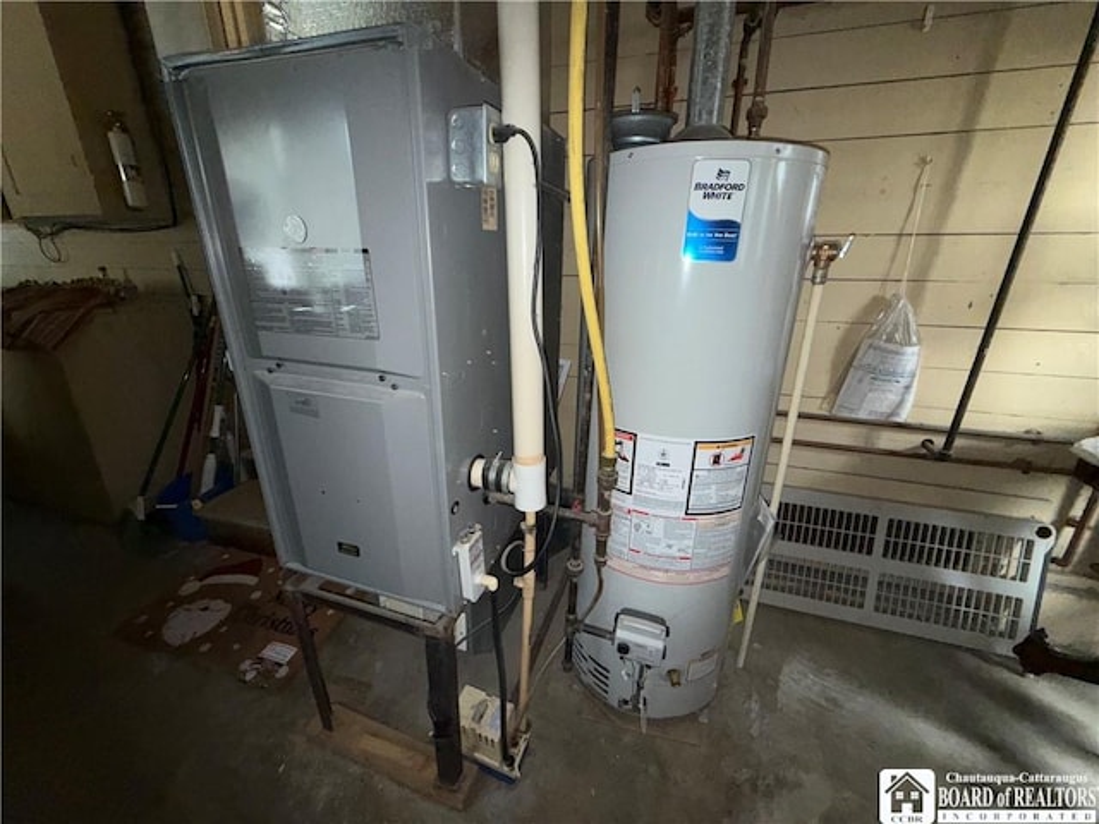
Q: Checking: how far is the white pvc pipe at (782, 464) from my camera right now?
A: 145 centimetres
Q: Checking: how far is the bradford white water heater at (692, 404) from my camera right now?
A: 121 centimetres
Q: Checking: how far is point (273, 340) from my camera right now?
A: 113 centimetres
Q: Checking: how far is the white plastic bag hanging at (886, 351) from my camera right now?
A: 159 centimetres
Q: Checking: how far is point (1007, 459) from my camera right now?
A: 167 centimetres
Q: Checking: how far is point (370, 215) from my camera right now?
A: 98 centimetres
